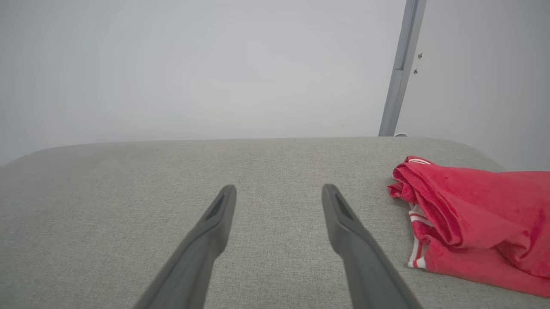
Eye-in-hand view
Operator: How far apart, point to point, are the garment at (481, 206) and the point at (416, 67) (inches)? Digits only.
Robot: 19.5
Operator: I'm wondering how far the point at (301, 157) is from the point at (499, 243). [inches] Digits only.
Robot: 10.1
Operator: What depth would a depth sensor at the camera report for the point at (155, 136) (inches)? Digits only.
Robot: 25.3
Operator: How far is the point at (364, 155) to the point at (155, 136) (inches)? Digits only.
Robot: 23.3
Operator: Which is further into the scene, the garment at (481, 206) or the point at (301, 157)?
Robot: point at (301, 157)
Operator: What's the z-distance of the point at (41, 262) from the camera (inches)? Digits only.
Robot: 9.2
